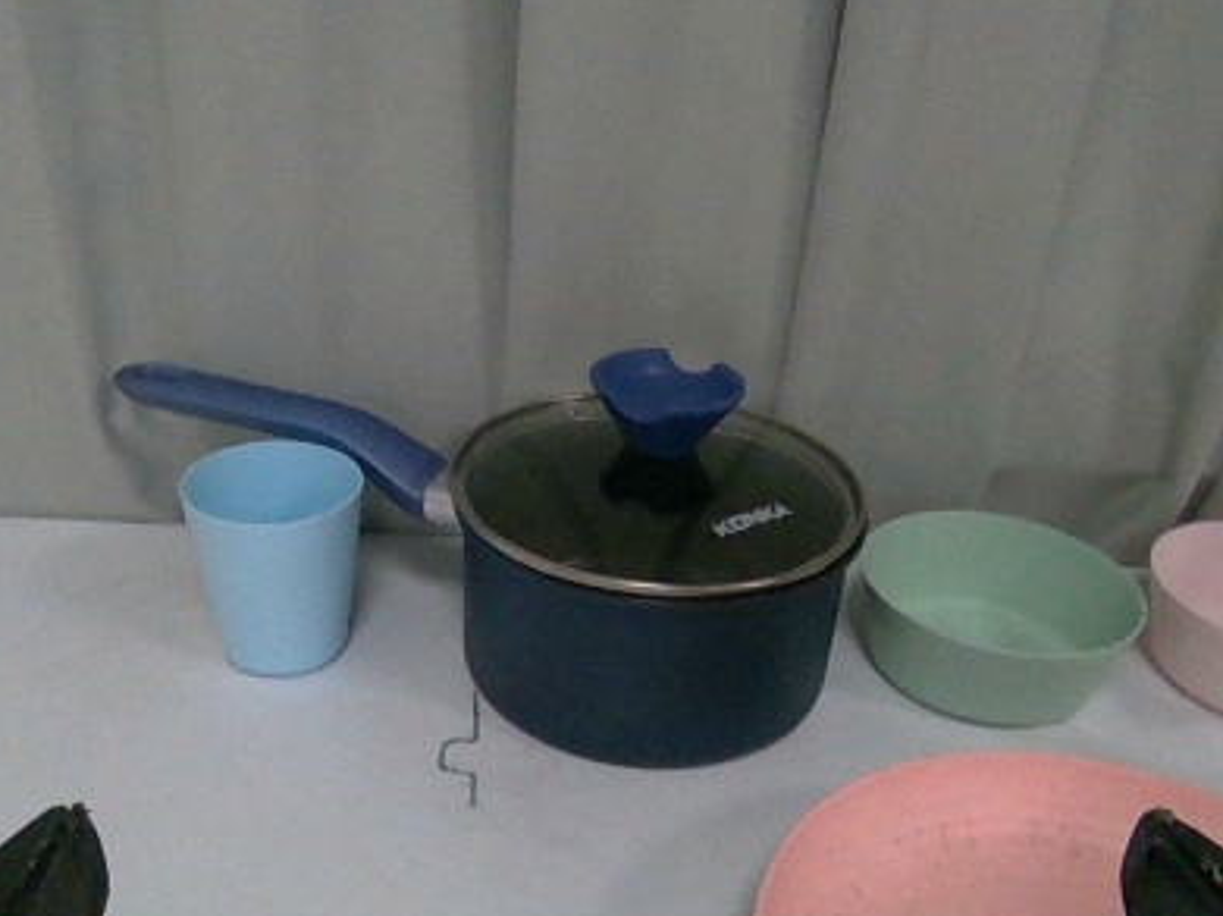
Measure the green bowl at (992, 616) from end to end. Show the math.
True size ~ 11.3 cm
Opposite edges: (865, 577), (1114, 660)
Size in pixels = sqrt((1114 - 865)**2 + (660 - 577)**2) = 262 px
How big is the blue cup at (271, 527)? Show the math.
True size ~ 10.4 cm
Opposite edges: (271, 440), (271, 676)
Size in pixels = 676 - 440 = 236 px
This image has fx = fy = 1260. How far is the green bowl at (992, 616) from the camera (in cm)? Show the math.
Depth = focal length * true size / size in pixels = 1260 * 11.3 / 262 = 54.3 cm
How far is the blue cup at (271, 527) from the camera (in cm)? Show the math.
Depth = focal length * true size / size in pixels = 1260 * 10.4 / 236 = 55.5 cm
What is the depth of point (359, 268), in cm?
55.5
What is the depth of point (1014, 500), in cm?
61.8
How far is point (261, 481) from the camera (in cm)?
55.6
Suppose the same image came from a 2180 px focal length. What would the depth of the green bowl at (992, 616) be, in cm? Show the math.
Depth = focal length * true size / size in pixels = 2180 * 11.3 / 262 = 94.0 cm
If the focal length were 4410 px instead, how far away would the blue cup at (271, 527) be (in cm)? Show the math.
Depth = focal length * true size / size in pixels = 4410 * 10.4 / 236 = 194.3 cm
